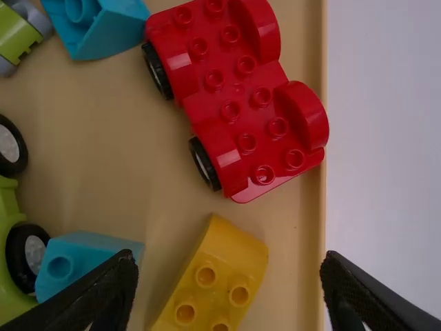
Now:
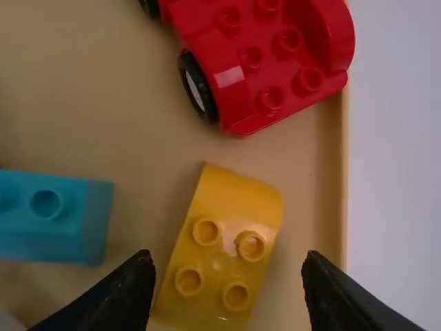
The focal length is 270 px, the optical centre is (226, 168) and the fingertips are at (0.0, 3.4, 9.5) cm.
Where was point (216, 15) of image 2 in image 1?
[220, 108]
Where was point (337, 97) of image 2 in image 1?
[317, 168]
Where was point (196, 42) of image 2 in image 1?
[202, 129]
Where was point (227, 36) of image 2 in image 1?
[228, 125]
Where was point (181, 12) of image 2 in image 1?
[192, 104]
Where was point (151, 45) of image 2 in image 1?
[164, 120]
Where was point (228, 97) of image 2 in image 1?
[228, 174]
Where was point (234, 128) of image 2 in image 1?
[233, 198]
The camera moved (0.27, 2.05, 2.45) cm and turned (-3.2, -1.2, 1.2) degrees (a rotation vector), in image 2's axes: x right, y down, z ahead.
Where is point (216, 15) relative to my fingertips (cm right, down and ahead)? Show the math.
Same point in image 1: (220, 108)
Lens distortion: small
Corrected for the turn = (220, 108) rotated by (3.2, 1.2, -1.2) degrees = (224, 92)
Shift in y = 92 - 15 = 77 px
Pixels from centre = 92 - 168 = -76 px
Depth = (focal length · move down - pixels from centre · move ahead) / shift = (270 · 2.05 - (-76) · 2.45) / 77 = (553.5 - (-186.2)) / 77 = 739.7 / 77 = 9.6 cm
Right of the camera = (x - centre x) · depth / focal length = (216 - 226) · 9.6 / 270 = -0.4 cm
Down from the camera = (y - centre y) · depth / focal length = (15 - 168) · 9.6 / 270 = -5.4 cm
Offset = (right, down, depth) - fingertips = (-0.4, -5.4, 9.6) - (0.0, 3.4, 9.5) = (-0.4, -8.8, 0.1) cm
Would closing now pinch that exact spot? no
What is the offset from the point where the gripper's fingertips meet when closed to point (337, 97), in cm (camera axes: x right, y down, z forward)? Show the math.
Same point in image 1: (317, 168)
Lens distortion: small
Corrected for the turn = (317, 168) rotated by (3.2, 1.2, -1.2) degrees = (323, 151)
Shift in y = 151 - 97 = 54 px
Pixels from centre = 151 - 168 = -17 px
Depth = (focal length · move down - pixels from centre · move ahead) / shift = (270 · 2.05 - (-17) · 2.45) / 54 = (553.5 - (-41.65)) / 54 = 595.15 / 54 = 11.0 cm
Right of the camera = (x - centre x) · depth / focal length = (337 - 226) · 11.0 / 270 = 4.5 cm
Down from the camera = (y - centre y) · depth / focal length = (97 - 168) · 11.0 / 270 = -2.9 cm
Offset = (right, down, depth) - fingertips = (4.5, -2.9, 11.0) - (0.0, 3.4, 9.5) = (4.5, -6.3, 1.5) cm
Would closing now pinch that exact spot? no
